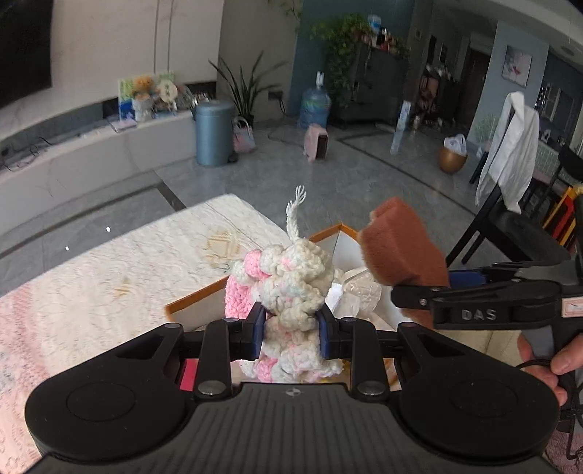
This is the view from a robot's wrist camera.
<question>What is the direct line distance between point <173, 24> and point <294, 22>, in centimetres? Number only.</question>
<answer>108.6</answer>
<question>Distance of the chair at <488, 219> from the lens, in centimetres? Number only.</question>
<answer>75.6</answer>
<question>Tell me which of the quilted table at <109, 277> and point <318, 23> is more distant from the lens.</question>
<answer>point <318, 23></answer>
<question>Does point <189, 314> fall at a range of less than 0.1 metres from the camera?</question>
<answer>No</answer>
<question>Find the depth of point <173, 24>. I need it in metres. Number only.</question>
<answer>1.195</answer>
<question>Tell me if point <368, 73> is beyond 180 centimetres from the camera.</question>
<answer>Yes</answer>
